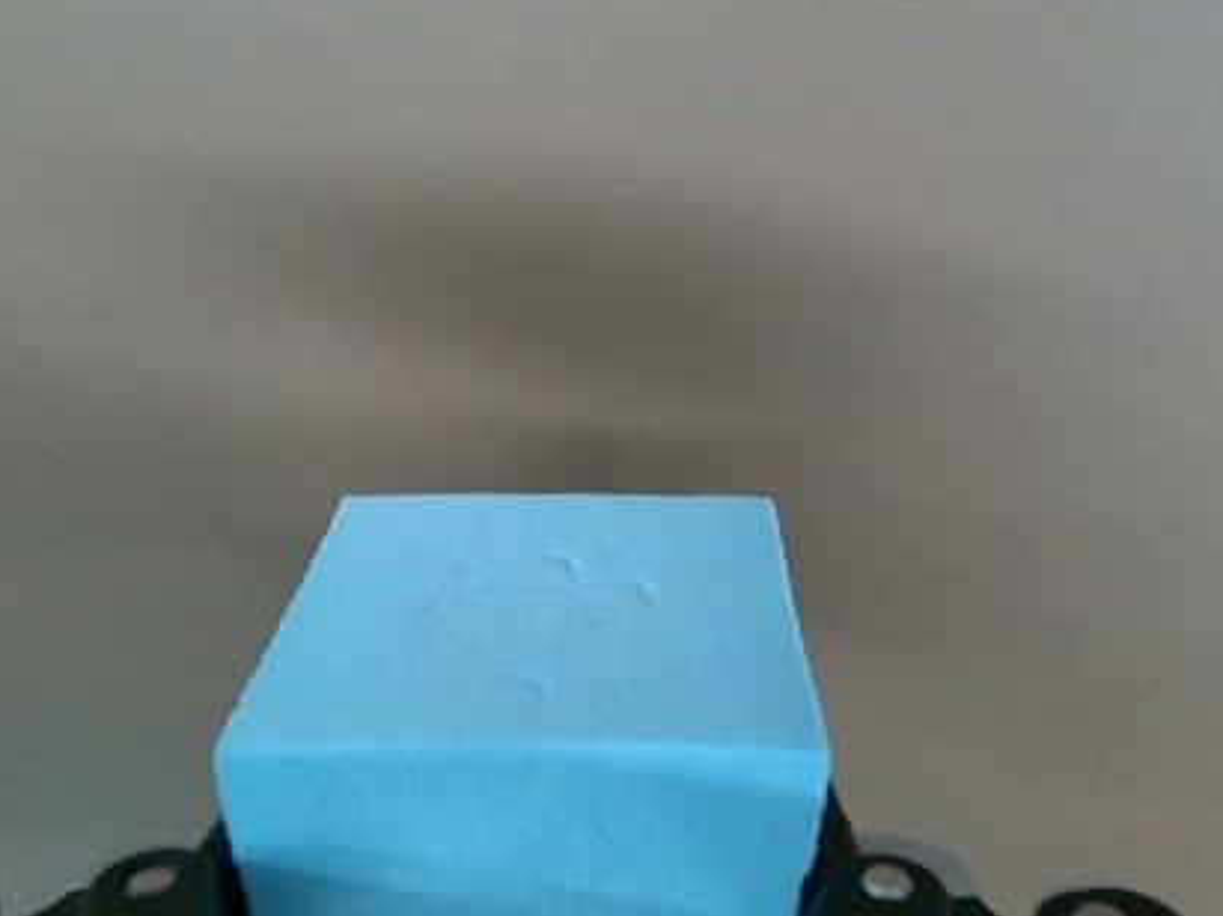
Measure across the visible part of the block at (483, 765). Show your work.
Physical size ≈ 5.8 cm
Endpoints: (218, 765), (828, 765)
Size in the image = 828 − 218 = 610 px
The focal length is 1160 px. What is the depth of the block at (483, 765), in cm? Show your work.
Distance = focal length × physical size / size in the image = 1160 × 5.8 / 610 = 11.0 cm
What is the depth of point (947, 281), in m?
0.29
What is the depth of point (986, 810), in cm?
34.2
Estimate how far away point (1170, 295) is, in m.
0.29
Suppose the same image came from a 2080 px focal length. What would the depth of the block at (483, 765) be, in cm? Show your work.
Distance = focal length × physical size / size in the image = 2080 × 5.8 / 610 = 19.8 cm
